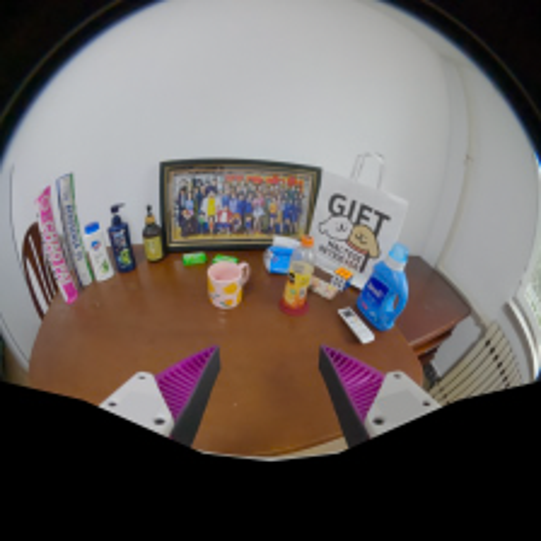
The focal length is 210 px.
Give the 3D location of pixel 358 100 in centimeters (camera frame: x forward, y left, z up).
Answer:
(64.3, -39.0, 75.9)

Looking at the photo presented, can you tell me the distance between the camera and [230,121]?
2.063ft

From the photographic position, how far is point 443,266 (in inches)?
42.28

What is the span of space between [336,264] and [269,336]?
38.8 centimetres

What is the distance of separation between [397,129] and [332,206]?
67.1 cm

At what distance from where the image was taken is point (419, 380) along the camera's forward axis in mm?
388

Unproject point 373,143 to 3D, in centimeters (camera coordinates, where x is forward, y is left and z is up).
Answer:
(77.8, -47.8, 59.3)

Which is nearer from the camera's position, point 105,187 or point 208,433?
point 208,433

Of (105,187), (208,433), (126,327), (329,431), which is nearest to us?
(208,433)

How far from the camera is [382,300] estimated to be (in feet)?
1.73

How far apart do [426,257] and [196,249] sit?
1.48 meters

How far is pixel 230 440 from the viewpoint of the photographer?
27.1 cm

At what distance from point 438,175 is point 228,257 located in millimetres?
1393

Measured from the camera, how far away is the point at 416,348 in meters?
0.67

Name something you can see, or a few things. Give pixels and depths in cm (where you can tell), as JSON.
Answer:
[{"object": "framed group photograph", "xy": [240, 201], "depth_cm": 75.6}, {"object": "remote control", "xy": [356, 322], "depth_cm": 54.9}, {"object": "round wooden table", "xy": [242, 339], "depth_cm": 48.0}, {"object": "juice bottle", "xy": [300, 286], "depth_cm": 52.6}, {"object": "slatted white rack", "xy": [491, 356]}, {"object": "wooden chair", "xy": [35, 262]}]

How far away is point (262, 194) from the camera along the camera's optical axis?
0.77 m

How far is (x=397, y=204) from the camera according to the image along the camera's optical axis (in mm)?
523

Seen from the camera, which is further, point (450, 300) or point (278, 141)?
point (450, 300)
